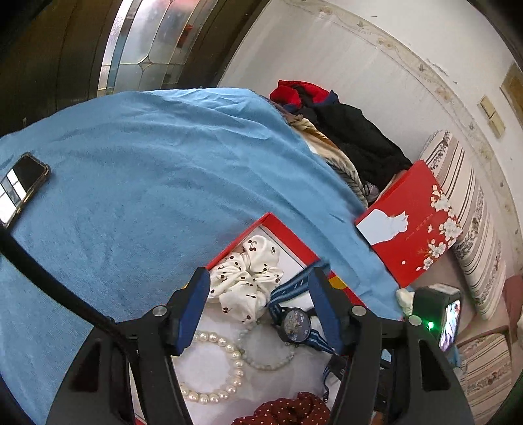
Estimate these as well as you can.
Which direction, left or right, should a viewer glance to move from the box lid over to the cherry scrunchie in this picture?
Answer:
left
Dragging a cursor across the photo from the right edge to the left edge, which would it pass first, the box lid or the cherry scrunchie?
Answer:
the box lid
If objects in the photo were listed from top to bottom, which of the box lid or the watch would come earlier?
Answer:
the box lid
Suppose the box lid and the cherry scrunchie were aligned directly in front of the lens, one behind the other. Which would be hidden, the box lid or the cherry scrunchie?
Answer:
the box lid
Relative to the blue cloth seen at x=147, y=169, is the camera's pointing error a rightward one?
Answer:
yes
